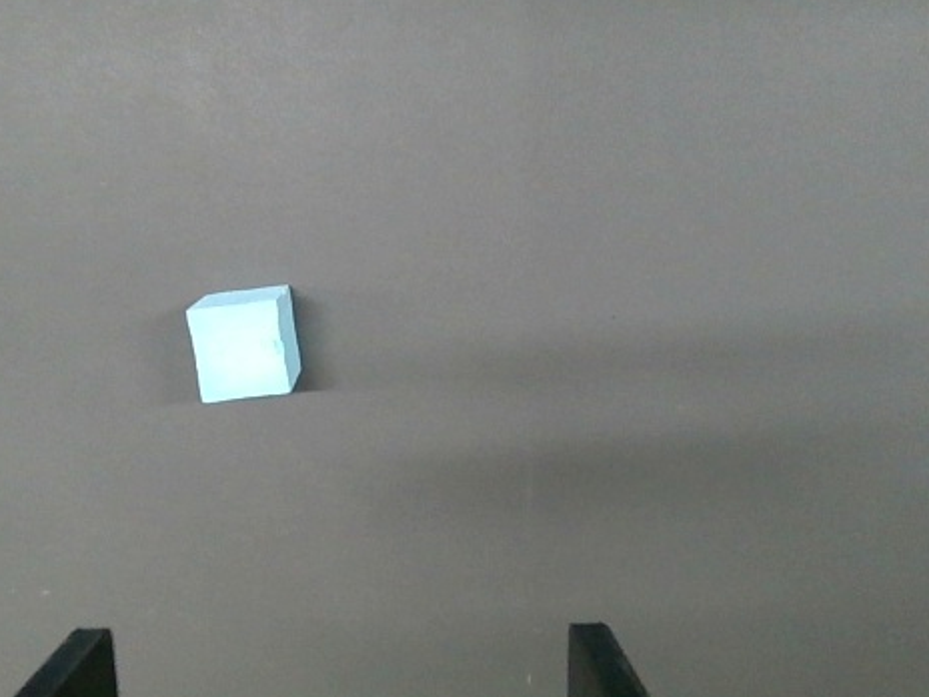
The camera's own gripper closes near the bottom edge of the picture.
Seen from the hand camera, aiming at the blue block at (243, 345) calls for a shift up.
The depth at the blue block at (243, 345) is 49.0 cm.
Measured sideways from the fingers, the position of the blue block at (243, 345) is 8.6 cm to the left.
